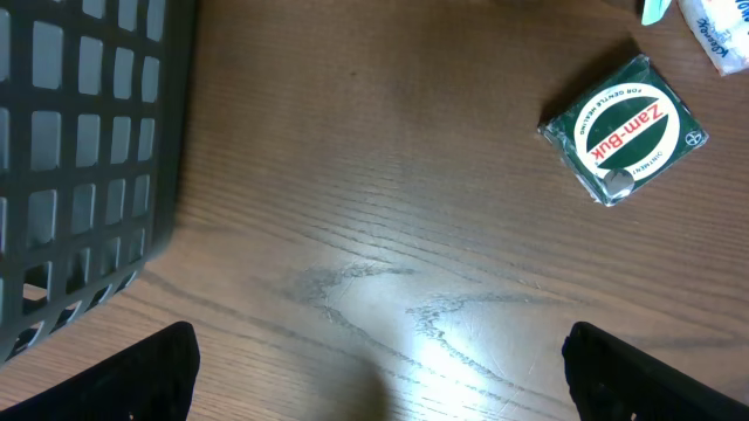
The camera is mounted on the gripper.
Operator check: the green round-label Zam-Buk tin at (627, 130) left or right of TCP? right
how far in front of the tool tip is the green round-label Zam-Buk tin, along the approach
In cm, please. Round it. 14
